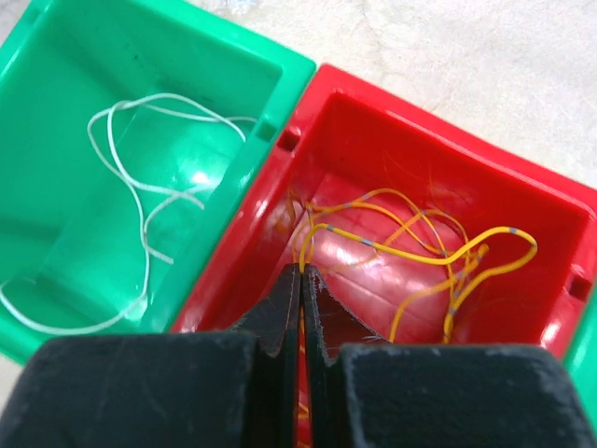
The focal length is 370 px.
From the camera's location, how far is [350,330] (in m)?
0.08

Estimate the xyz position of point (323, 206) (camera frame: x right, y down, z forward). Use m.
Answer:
(0.010, -0.013, 0.206)

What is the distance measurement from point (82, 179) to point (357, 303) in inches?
6.47

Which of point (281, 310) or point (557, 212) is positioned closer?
point (281, 310)

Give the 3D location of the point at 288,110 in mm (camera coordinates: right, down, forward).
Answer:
(-6, -44, 136)

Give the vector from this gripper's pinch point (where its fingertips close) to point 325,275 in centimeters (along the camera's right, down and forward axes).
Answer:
(1.2, 0.7, 5.3)

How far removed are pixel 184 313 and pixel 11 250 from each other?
0.389 ft

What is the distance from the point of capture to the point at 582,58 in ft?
0.71

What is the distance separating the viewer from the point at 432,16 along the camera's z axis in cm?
22.6

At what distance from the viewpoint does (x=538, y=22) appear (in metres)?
0.22

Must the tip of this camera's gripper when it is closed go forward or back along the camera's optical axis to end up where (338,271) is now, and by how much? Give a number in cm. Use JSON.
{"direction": "forward", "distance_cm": 5.2}

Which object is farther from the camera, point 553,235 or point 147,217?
point 147,217

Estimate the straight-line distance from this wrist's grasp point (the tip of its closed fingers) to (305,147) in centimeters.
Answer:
5.0

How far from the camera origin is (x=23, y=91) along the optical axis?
0.15 metres

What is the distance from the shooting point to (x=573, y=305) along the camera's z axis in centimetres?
12.1

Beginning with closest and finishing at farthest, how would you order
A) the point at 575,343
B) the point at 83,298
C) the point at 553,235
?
1. the point at 575,343
2. the point at 553,235
3. the point at 83,298

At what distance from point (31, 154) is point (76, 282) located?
78 millimetres

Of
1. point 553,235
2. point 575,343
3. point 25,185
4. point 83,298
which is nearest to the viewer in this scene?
point 575,343

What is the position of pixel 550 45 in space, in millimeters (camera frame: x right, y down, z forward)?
(148, -112, 220)

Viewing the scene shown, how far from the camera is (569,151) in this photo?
0.687 ft

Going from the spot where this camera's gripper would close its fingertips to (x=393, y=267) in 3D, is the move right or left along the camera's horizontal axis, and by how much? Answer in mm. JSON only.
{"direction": "right", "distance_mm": 49}

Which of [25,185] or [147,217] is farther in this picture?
[147,217]

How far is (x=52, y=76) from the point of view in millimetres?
157

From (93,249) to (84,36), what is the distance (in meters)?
0.11

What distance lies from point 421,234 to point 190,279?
0.417ft

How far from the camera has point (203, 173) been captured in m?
0.21

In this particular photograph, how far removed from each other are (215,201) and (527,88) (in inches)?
7.84
